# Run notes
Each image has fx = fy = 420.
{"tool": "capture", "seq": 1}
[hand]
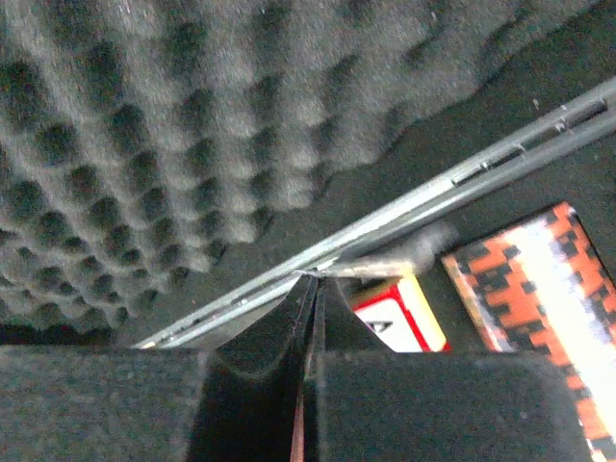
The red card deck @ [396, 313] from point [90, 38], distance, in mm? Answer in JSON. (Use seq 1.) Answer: {"result_mm": 108}
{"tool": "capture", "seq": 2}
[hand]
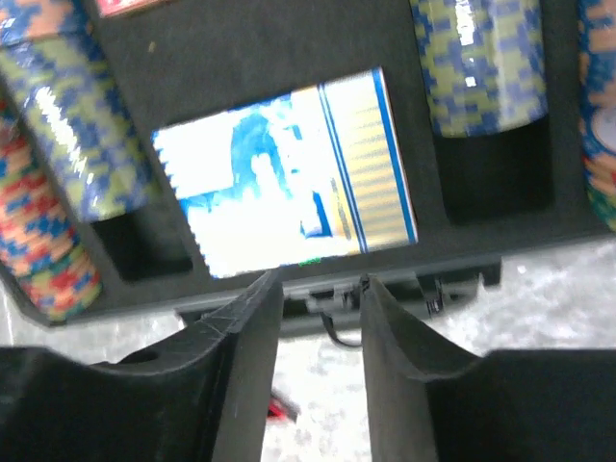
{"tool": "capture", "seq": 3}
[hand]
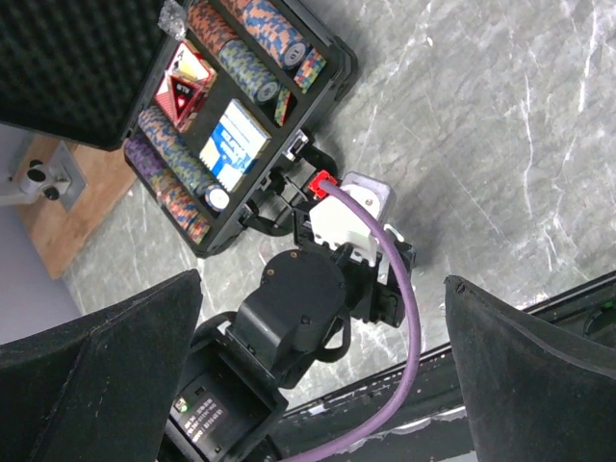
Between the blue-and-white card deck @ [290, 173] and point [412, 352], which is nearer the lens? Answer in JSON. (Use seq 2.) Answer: {"result": "point [412, 352]"}
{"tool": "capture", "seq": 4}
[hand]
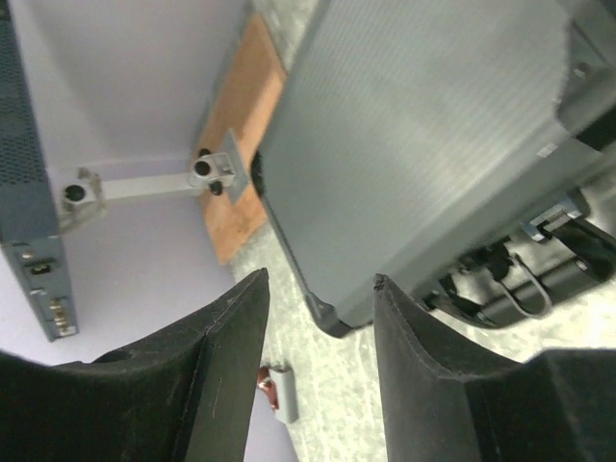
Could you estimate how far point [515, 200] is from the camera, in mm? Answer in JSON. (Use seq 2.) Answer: {"result_mm": 162}
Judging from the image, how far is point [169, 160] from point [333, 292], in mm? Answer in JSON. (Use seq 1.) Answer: {"result_mm": 65}
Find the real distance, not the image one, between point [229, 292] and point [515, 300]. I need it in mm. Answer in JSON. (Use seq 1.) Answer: {"result_mm": 122}
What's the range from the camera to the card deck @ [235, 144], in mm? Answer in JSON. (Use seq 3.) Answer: {"result_mm": 493}
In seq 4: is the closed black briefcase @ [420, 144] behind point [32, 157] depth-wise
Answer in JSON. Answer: {"result": false}
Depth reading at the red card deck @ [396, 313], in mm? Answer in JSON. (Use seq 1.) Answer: {"result_mm": 132}
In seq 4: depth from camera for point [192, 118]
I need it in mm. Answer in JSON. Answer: {"result_mm": 825}
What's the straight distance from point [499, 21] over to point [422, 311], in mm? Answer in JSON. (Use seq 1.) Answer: {"result_mm": 86}
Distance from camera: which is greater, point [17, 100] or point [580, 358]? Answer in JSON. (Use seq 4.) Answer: {"result": "point [17, 100]"}
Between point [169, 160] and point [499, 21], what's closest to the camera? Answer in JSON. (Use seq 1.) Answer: {"result": "point [499, 21]"}
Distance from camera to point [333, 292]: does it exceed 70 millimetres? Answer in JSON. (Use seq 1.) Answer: {"result": true}
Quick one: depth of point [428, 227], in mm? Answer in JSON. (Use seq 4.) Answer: {"result_mm": 249}
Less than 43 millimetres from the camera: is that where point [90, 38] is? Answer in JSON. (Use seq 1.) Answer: {"result": false}
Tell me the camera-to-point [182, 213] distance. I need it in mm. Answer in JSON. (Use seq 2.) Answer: {"result_mm": 186}
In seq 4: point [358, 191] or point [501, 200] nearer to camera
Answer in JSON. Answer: {"result": "point [501, 200]"}
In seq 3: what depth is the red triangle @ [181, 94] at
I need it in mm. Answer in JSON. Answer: {"result_mm": 520}
